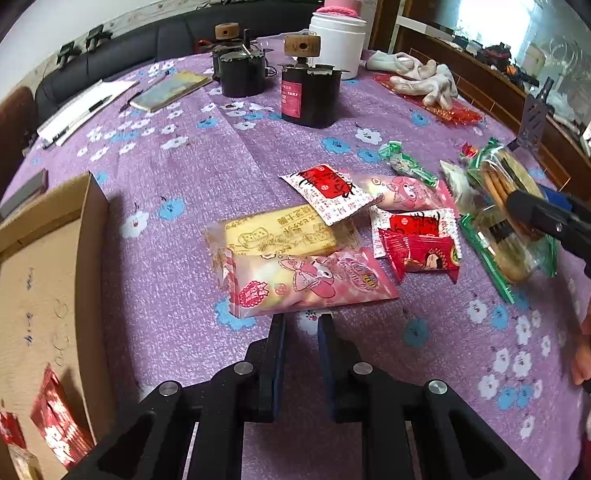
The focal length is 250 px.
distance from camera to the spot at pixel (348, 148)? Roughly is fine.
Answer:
21 centimetres
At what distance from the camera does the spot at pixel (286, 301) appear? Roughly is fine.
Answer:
11 centimetres
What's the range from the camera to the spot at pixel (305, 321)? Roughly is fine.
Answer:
13 centimetres
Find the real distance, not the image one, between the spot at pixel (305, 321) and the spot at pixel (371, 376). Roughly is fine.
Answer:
6 centimetres
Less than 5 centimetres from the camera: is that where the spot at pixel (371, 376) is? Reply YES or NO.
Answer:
NO
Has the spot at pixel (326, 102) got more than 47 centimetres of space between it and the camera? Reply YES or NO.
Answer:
NO
